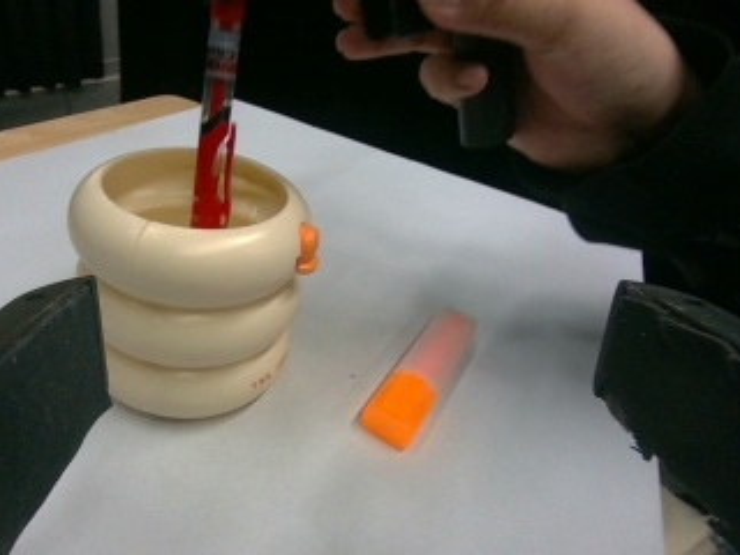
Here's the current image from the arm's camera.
Which way, right or left, would the red pen @ (x=216, y=144) travel in the picture if someone kicked it straight away from the highlighter @ (x=424, y=375)? Answer in JSON.
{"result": "left"}
Starting your eye at the highlighter @ (x=424, y=375) in the image and moving it to the red pen @ (x=216, y=144), does your gaze move left or right? Answer in JSON.
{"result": "left"}
Which has less clearance from the photo's bottom edge, the red pen @ (x=216, y=144) or the highlighter @ (x=424, y=375)? Answer in JSON.
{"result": "the highlighter"}
